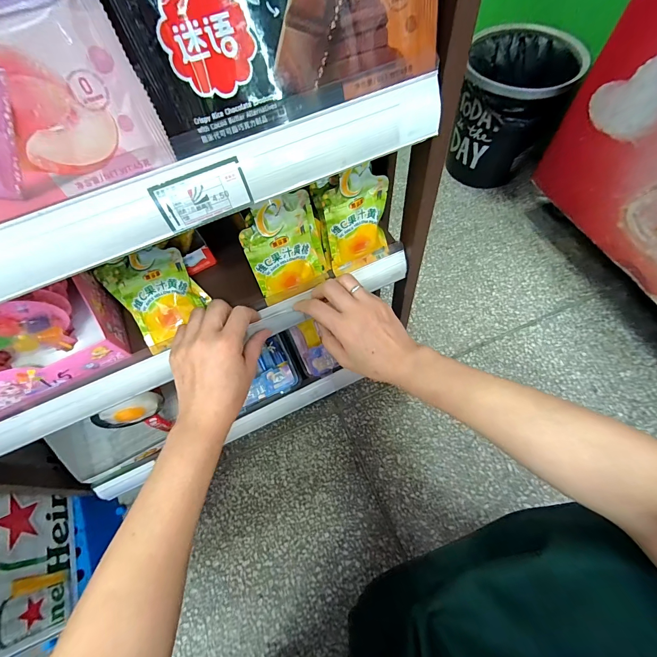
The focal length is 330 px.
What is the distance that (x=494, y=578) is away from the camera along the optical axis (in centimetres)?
35.2

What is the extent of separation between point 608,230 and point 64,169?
35.01 inches

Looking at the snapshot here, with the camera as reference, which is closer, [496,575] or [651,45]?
[496,575]

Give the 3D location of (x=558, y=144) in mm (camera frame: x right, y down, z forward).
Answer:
(494, -396, 708)

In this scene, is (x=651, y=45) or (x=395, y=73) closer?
(x=395, y=73)

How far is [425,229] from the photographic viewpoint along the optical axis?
38.9 cm

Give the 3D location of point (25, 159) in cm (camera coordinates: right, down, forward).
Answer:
(-17.4, -9.7, 18.9)

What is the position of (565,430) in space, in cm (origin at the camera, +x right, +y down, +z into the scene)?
(19.4, 8.4, 26.9)

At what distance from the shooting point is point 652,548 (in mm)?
242

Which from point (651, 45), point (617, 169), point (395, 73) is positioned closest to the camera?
point (395, 73)

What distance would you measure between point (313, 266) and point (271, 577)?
551 millimetres

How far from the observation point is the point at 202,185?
229mm

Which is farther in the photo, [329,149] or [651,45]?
[651,45]

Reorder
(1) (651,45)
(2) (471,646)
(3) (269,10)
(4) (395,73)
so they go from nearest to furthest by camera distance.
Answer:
(3) (269,10) → (4) (395,73) → (2) (471,646) → (1) (651,45)

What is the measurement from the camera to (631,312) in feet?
2.556

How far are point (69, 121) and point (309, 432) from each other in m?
0.606

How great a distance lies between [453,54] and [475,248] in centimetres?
69.2

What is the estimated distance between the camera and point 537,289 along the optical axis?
2.637ft

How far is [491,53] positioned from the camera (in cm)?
81.2

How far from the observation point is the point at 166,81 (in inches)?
7.54

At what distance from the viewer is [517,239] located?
86.4cm

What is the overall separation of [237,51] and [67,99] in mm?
98

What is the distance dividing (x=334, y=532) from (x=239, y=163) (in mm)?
621
